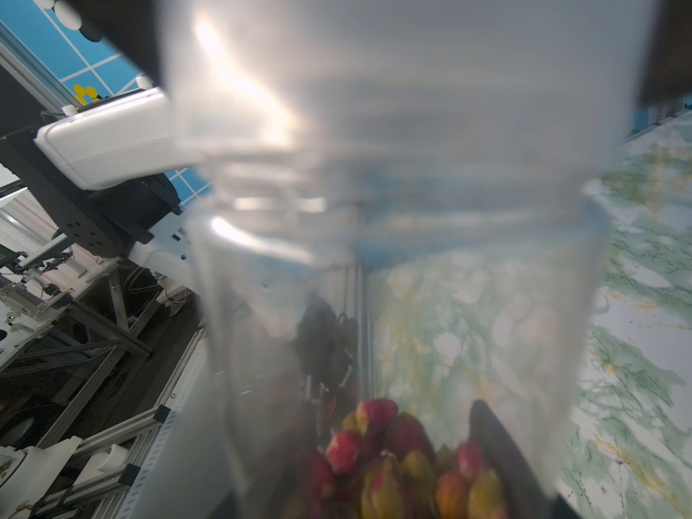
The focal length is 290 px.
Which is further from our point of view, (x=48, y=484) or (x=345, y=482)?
(x=48, y=484)

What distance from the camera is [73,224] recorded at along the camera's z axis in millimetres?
307

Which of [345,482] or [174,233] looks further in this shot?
[174,233]

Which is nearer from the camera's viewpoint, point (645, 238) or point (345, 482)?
point (345, 482)

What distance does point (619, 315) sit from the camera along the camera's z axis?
318 mm

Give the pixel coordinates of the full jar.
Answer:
(399, 225)

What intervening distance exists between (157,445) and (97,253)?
49.8 centimetres

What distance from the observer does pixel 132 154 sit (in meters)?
0.255

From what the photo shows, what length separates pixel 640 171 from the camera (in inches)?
17.12

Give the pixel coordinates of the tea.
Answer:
(391, 453)

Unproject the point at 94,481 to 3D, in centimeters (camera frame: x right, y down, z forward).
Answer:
(-50.5, 42.1, 67.2)

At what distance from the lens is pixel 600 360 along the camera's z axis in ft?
0.990

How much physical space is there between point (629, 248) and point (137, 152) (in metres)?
0.580

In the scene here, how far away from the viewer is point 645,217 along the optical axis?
378mm

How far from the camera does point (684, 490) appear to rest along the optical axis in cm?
21.0

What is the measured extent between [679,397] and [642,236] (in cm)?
22.0

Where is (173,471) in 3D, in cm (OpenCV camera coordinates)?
(-30.3, 35.5, 57.1)

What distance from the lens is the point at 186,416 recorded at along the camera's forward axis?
26.06 inches

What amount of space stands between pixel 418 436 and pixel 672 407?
0.249 metres
